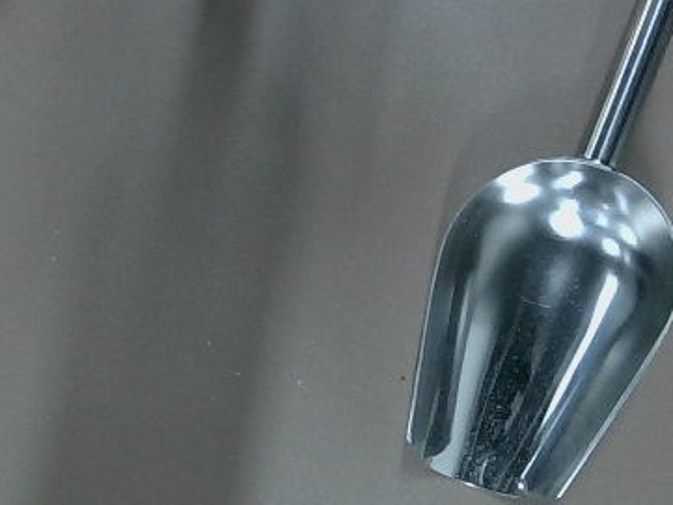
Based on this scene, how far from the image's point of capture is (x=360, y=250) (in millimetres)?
384

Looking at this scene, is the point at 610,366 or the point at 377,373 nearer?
the point at 610,366

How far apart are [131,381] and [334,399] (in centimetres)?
8.9

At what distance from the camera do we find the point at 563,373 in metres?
0.352

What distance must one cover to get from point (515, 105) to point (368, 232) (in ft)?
0.288

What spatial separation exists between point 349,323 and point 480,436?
75 millimetres

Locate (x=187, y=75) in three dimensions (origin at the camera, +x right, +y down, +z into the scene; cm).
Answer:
(-6.6, -7.9, 39.1)

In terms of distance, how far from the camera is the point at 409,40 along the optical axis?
389 mm

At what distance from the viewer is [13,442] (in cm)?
38.5

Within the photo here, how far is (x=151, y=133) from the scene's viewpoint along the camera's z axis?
39.0 centimetres

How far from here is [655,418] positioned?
0.372m

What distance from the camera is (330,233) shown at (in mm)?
385

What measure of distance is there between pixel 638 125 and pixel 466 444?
6.37 inches

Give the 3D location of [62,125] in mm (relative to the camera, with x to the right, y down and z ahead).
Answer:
(-121, -56, 392)

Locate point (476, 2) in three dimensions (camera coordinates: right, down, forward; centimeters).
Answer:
(6.3, -11.3, 38.8)

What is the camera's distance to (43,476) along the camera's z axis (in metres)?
0.383

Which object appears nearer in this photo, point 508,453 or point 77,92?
point 508,453

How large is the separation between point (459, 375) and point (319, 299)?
7.1 centimetres

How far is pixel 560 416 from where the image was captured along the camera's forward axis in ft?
1.160

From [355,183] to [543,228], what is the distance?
0.088 m

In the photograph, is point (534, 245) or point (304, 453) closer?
point (534, 245)
